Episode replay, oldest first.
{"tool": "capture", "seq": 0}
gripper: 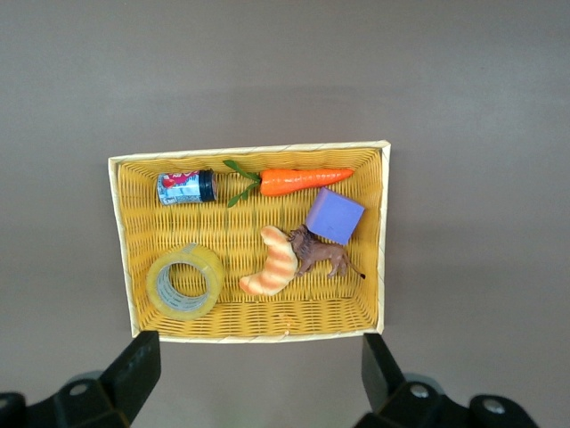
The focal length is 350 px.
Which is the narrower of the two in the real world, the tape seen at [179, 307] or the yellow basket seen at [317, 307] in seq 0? tape
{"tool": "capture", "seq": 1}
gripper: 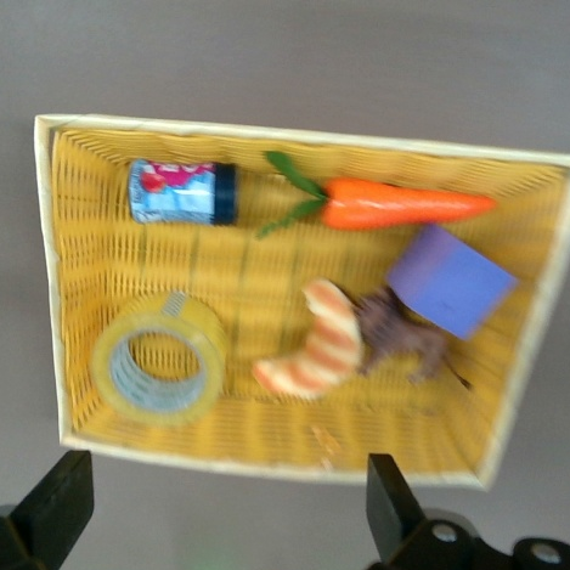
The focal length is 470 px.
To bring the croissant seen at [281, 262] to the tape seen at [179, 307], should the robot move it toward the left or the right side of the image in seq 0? left
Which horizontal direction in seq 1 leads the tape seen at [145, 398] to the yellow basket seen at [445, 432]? right
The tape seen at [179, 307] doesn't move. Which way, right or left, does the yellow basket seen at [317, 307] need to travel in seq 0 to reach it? left
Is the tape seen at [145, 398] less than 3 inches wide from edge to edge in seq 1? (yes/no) No.
